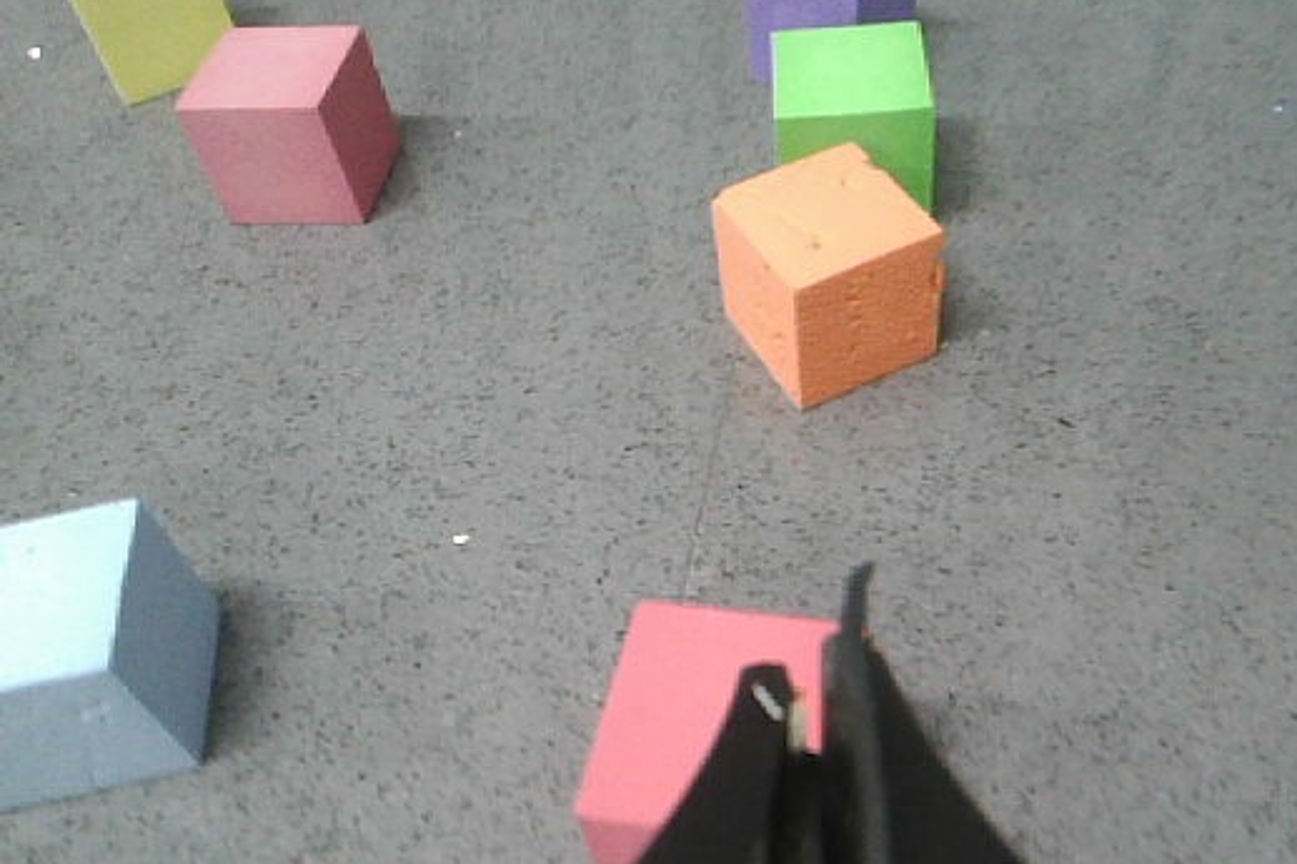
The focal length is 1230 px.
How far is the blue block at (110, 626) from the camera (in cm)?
35.4
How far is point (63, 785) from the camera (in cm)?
35.7
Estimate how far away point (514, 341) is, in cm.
48.2
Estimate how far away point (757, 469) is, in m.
0.432
